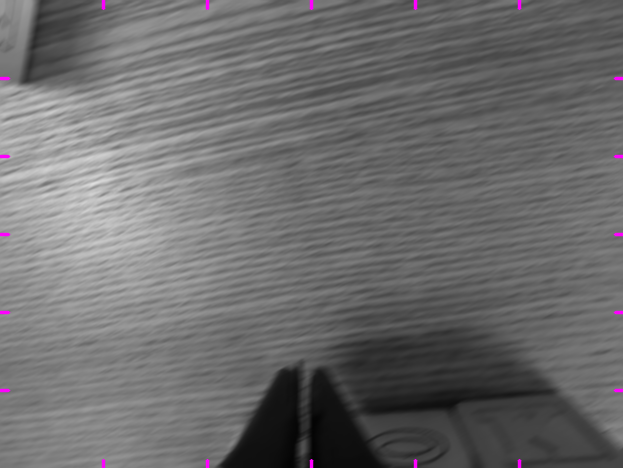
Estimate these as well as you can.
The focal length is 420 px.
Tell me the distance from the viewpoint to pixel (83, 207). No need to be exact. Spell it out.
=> eleven centimetres
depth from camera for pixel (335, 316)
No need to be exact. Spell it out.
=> eleven centimetres
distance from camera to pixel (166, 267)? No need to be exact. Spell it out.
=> eleven centimetres
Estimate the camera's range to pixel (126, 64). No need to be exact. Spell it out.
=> eleven centimetres
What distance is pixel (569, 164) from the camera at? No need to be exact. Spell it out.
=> ten centimetres
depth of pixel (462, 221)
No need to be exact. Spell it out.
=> eleven centimetres
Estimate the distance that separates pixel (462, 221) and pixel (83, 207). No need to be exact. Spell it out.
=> ten centimetres
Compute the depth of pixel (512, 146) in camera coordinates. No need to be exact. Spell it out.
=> ten centimetres
